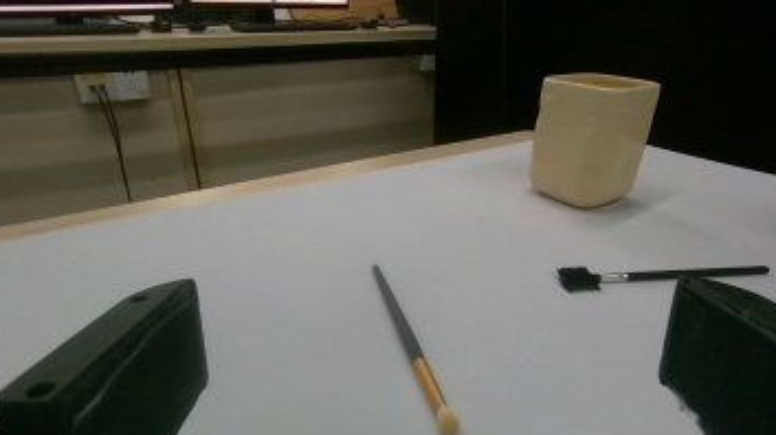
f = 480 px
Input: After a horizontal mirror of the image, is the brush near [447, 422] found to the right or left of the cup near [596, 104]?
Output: right
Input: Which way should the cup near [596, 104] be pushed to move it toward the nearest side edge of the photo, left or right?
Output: right
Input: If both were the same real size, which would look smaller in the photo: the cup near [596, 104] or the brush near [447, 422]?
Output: the cup
